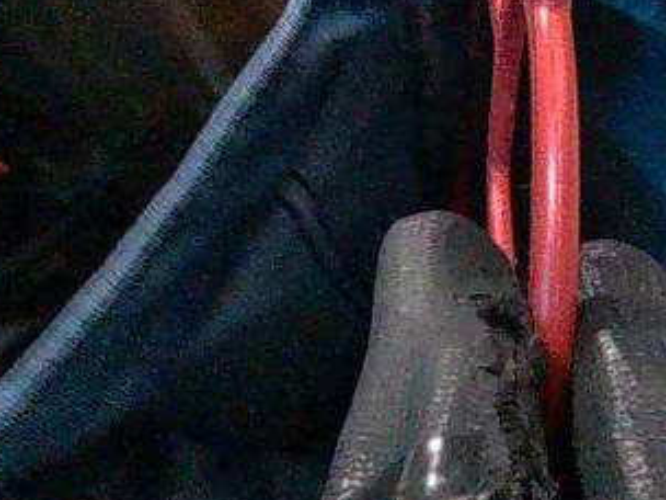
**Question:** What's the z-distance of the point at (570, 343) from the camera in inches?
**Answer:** about 2.9 inches

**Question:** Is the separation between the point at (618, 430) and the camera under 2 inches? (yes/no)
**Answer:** no

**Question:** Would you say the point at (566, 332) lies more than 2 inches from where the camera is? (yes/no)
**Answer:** yes

